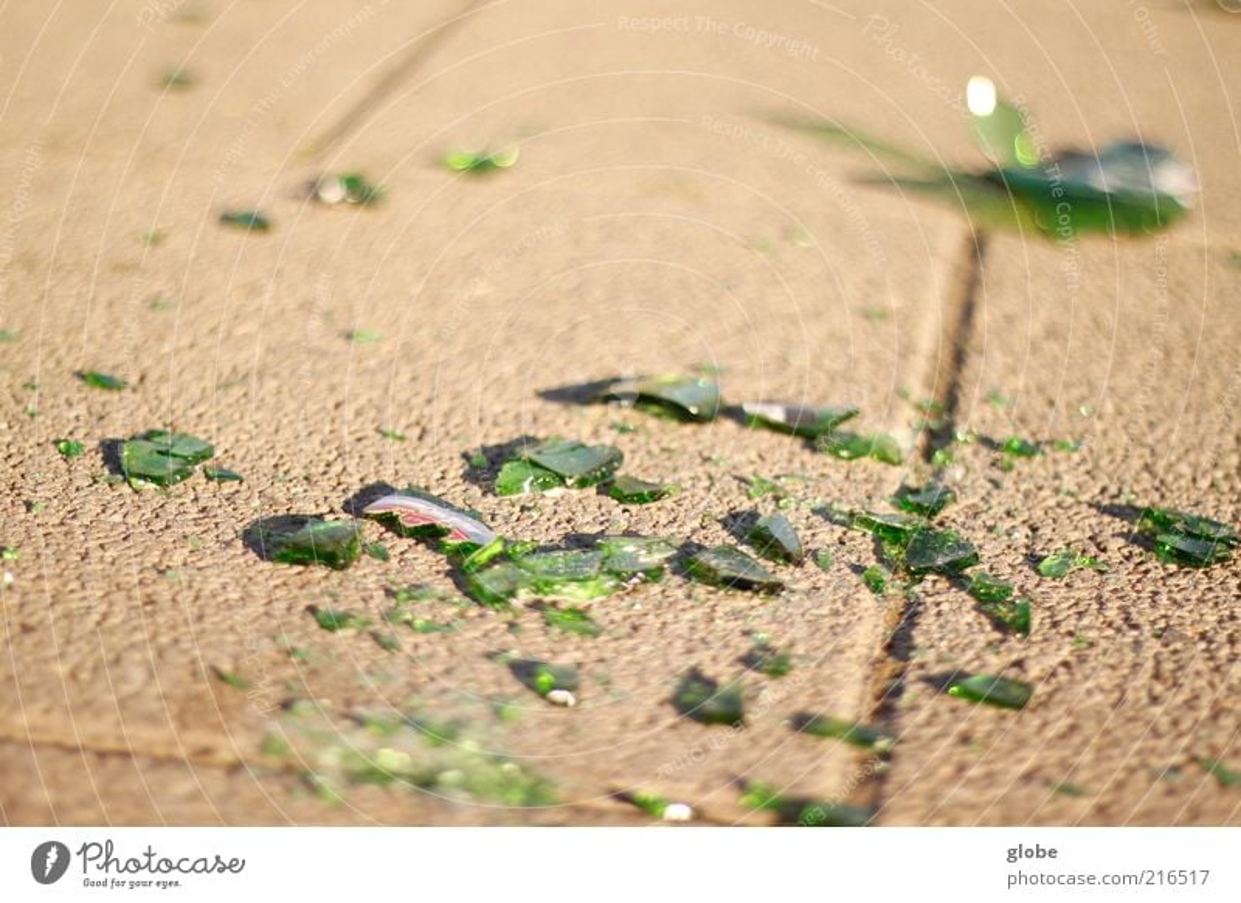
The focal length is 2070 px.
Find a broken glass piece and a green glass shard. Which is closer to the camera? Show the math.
Broken glass piece: pixel (1103, 190), depth ≈ 54.5 cm
Green glass shard: pixel (802, 809), depth ≈ 35.0 cm
Depths: 35.0 < 54.5
Answer: green glass shard
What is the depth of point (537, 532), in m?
0.41
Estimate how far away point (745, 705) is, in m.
0.36
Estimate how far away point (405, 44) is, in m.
0.60
